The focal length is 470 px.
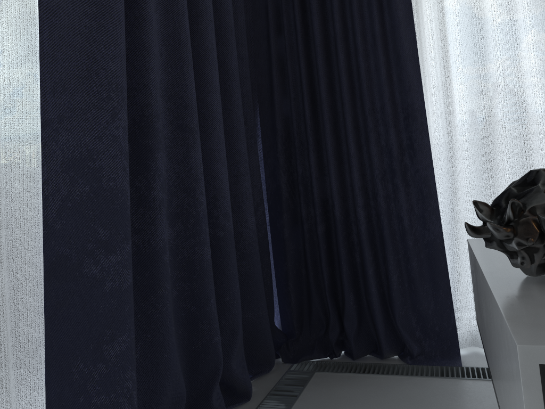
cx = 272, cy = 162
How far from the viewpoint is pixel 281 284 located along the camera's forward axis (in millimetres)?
1956

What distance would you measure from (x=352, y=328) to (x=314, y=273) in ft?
0.83

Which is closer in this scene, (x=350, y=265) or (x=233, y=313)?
(x=233, y=313)

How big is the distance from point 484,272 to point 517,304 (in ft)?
0.68

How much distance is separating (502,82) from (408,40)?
15.4 inches

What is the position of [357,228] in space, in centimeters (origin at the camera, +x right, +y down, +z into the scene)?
(34, 26, 188)

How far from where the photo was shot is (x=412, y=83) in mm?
1800

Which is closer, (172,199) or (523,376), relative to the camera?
(523,376)

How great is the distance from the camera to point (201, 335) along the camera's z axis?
1.33 metres

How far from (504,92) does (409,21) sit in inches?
17.8

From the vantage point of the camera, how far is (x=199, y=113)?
1.50m

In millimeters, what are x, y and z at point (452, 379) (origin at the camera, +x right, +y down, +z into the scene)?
(592, 716, 1549)

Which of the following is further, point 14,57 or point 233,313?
point 233,313

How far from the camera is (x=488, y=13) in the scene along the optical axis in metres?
1.81

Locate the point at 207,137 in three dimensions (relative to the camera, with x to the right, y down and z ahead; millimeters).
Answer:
(-207, -79, 1494)

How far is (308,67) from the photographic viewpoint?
195cm

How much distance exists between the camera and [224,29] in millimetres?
1699

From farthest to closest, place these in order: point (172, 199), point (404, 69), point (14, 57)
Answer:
point (404, 69) → point (172, 199) → point (14, 57)

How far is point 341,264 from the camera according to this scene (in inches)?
71.5

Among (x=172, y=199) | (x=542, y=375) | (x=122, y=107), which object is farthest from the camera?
(x=172, y=199)

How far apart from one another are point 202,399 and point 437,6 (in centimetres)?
164

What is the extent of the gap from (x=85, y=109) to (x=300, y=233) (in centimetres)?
118

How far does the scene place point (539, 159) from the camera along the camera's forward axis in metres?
1.75
